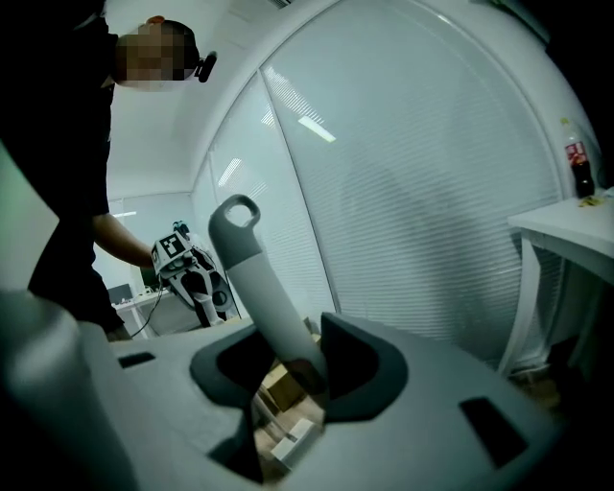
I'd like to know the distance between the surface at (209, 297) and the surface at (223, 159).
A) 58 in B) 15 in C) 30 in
A

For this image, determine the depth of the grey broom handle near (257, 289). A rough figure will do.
3 in

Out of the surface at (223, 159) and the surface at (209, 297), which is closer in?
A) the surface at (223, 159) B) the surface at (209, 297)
B

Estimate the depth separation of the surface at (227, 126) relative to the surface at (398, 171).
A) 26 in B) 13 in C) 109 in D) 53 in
A

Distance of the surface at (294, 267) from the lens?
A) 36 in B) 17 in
A

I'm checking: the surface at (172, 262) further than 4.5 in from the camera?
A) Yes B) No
A

